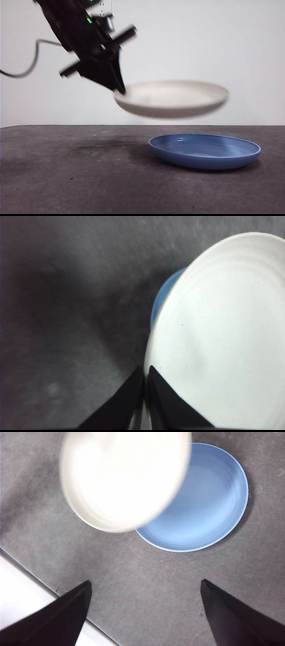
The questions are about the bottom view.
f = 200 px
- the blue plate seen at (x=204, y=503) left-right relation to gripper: right
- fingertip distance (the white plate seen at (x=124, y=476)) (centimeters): 20.2
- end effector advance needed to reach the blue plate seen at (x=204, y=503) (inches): 9.3
